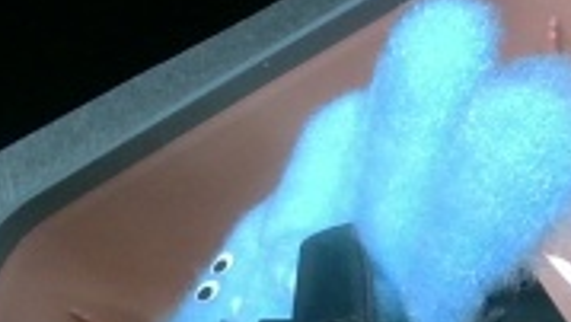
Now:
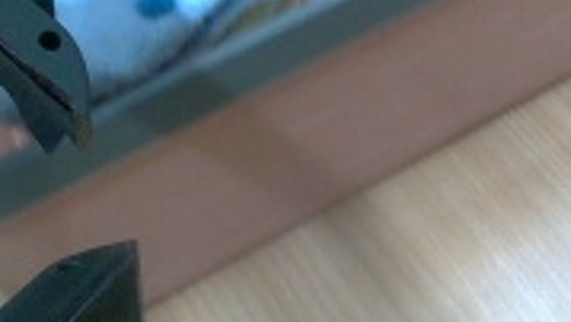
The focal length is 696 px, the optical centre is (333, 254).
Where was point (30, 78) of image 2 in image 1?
moved
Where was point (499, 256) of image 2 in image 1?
out of view
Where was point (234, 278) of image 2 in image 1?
out of view
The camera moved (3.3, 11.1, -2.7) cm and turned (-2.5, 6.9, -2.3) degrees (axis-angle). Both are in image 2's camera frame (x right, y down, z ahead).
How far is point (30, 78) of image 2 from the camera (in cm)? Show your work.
Same point in image 1: it moved, so can't triangulate
Depth ≈ 10.4 cm
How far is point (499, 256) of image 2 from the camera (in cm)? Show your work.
Same point in image 1: out of view, so can't triangulate
Depth ≈ 22.5 cm
